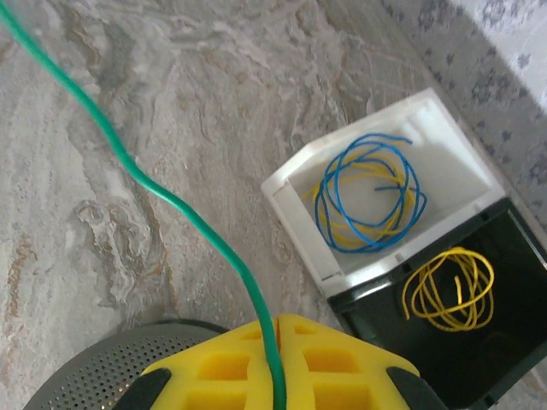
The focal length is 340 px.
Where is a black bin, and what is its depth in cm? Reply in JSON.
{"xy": [513, 341], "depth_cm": 28.8}
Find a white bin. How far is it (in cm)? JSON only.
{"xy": [466, 176], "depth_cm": 31.1}
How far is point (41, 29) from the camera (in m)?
0.359
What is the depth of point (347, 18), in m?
0.426
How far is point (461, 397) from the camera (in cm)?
25.8
